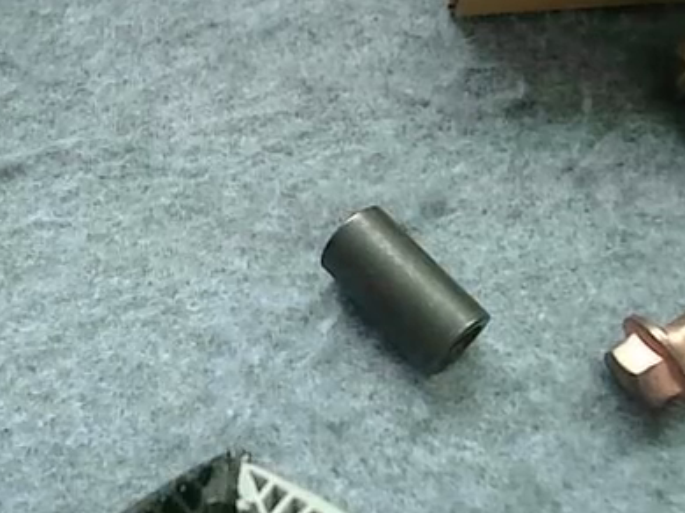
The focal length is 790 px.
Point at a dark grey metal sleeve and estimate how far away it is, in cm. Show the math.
Position in the image: (396, 285)
Edge pixels: (369, 321), (431, 259)
Size in the image = √((431 - 369)² + (321 - 259)²) = 88 px
Actual size ≈ 1.8 cm
Distance from the camera = focal length · actual size / size in the image = 790 · 1.8 / 88 = 16.2 cm
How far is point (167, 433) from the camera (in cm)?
17.0
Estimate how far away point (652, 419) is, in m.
0.160
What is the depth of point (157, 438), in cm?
17.0
